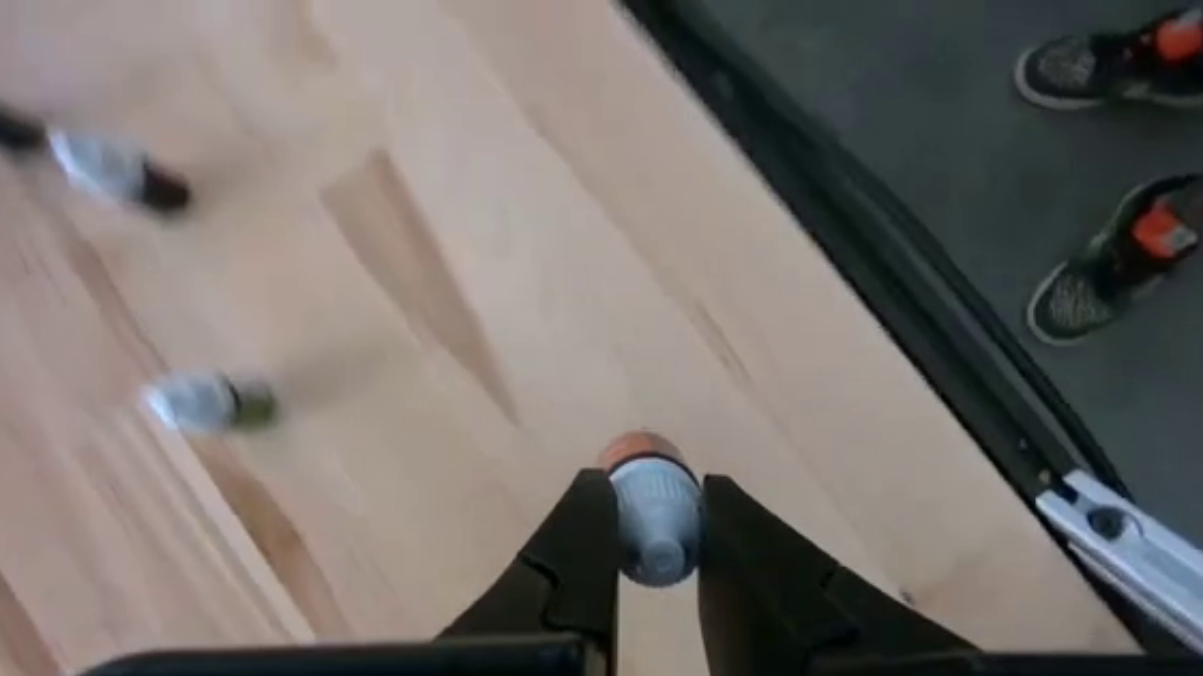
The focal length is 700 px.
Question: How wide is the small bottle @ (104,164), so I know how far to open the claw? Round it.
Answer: 2cm

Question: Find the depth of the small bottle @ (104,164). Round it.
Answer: 23cm

